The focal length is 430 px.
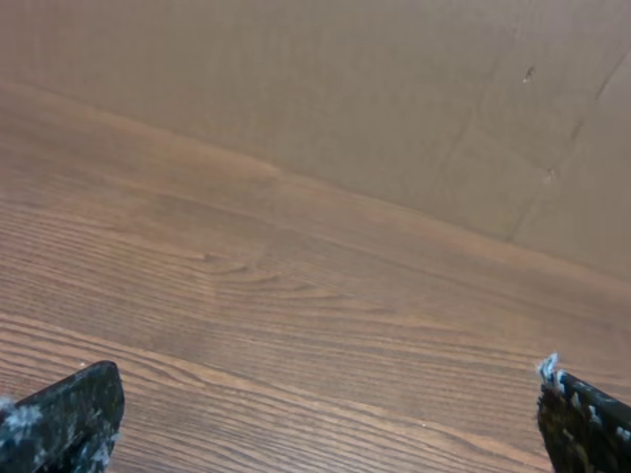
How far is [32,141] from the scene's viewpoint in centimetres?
47.2

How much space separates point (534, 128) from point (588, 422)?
0.574m

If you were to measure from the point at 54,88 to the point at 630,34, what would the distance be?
2.449ft

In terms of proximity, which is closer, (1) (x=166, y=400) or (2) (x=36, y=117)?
(1) (x=166, y=400)

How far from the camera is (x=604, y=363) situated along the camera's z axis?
43.7cm

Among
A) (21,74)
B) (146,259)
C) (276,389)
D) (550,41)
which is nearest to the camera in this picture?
(276,389)

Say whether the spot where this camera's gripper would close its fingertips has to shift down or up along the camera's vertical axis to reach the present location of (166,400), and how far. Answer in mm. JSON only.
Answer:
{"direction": "down", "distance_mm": 67}

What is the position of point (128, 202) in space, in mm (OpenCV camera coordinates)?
(-183, -33, 428)

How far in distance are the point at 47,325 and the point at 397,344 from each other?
0.262 meters

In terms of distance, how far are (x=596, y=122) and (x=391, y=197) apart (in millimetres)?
292

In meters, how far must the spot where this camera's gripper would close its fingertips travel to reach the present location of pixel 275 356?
0.233

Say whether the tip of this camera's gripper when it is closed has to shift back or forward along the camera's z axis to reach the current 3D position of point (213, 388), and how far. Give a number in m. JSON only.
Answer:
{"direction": "forward", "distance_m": 0.187}

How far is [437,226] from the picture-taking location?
0.599 m

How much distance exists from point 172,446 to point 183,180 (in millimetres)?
322

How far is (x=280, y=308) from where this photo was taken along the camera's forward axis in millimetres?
365

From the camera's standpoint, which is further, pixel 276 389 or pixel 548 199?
pixel 548 199

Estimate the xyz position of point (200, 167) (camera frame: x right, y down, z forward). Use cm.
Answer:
(-14.1, -8.5, 53.6)

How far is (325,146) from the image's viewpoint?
0.599m

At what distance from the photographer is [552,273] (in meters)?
0.585

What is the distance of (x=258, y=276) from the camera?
392 millimetres

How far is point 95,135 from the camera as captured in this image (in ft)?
1.717

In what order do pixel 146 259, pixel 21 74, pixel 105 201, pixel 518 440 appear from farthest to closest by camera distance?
pixel 21 74
pixel 105 201
pixel 146 259
pixel 518 440

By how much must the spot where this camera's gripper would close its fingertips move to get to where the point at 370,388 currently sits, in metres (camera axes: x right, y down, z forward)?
(0.037, 0.080, 0.224)

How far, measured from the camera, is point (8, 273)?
0.312 metres

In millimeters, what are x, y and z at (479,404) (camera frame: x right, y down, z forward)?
(132, 135, 336)

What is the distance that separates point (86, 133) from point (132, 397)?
0.379 meters
